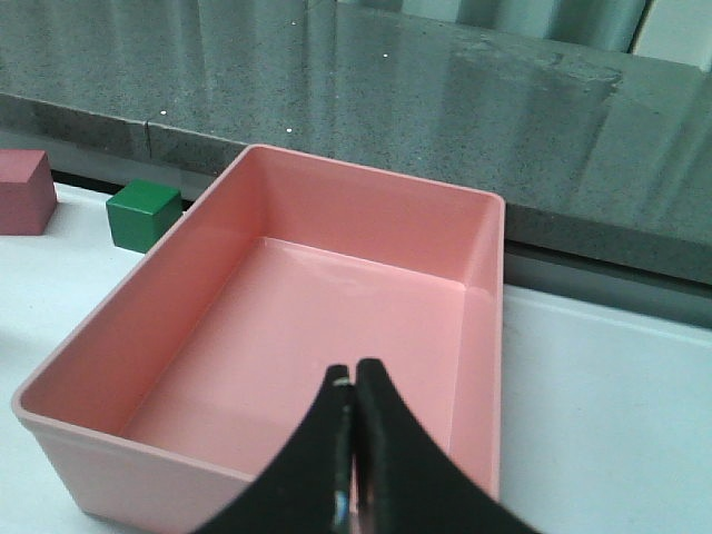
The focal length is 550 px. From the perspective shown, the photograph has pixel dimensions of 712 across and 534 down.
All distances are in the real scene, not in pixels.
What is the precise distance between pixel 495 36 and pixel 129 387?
84.6 centimetres

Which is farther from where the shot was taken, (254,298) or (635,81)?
(635,81)

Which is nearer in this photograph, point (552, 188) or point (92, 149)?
point (552, 188)

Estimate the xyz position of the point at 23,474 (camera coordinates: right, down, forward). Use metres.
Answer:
(-0.204, 0.137, 0.343)

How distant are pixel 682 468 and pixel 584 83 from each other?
0.58m

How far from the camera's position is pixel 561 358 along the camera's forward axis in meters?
0.48

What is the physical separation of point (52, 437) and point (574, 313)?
17.68 inches

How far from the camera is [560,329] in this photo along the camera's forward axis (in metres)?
0.51

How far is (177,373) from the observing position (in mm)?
414

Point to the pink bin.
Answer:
[168,445]

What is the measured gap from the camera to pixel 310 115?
0.61 m

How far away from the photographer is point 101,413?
0.34 metres

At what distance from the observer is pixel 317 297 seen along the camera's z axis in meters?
0.50

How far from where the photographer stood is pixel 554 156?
59.8 cm

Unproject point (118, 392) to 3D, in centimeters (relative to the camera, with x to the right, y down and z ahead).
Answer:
(-15.2, 9.0, 35.9)

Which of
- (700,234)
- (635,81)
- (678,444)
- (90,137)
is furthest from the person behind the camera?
(635,81)

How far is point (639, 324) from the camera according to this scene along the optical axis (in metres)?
0.53

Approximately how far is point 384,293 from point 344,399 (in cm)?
42.5
